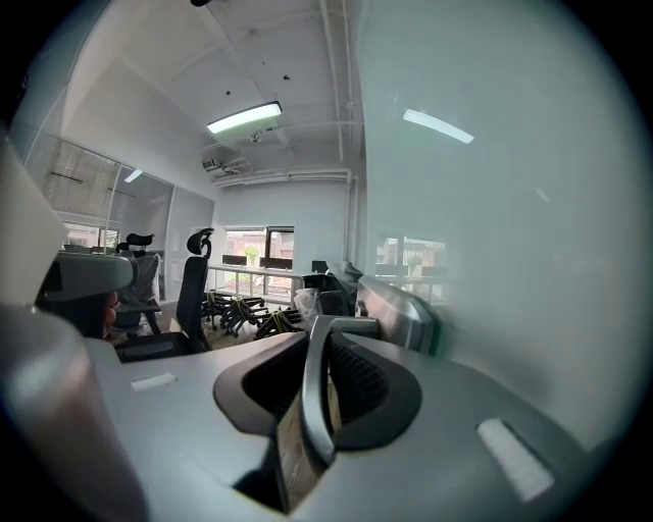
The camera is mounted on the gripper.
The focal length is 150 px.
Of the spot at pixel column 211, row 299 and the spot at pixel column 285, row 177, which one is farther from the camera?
spot at pixel column 285, row 177

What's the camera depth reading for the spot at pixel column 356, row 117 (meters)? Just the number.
1.98

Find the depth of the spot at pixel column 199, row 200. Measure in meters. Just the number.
3.05

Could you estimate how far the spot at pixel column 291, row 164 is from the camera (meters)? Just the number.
3.35

